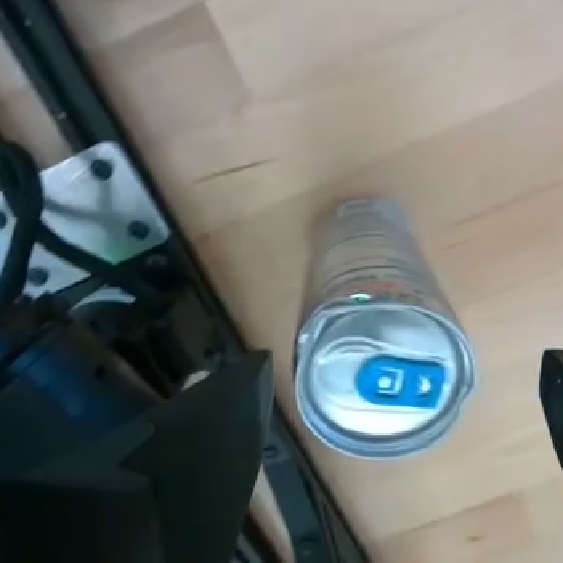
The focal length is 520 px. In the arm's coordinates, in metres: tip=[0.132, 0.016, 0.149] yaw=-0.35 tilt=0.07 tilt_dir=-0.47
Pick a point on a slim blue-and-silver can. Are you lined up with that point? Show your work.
Slim blue-and-silver can: at (384, 371)
Where the gripper would land: (387, 309)
Gap right in the image ~ -0.001 m
Gap up in the image ~ -0.016 m
Image right, in the arm's axes = (cos(yaw), sin(yaw)) = (cos(-0.35), sin(-0.35)) = (0.939, -0.343)
Image up, in the arm's axes = (-sin(yaw), cos(yaw)) = (0.343, 0.939)
Move = gap right * image right + gap up * image up = -0.001 * (0.939, -0.343) + (-0.016) * (0.343, 0.939) = (-0.006, -0.015) m
New position = tip + move = (0.132, 0.016) + (-0.006, -0.015) = (0.126, 0.001) m
Distance to move = sqrt((-0.006)**2 + (-0.015)**2) = 0.016 m
Lined up (within 0.02 m)? 0.016 < 0.02, so yes
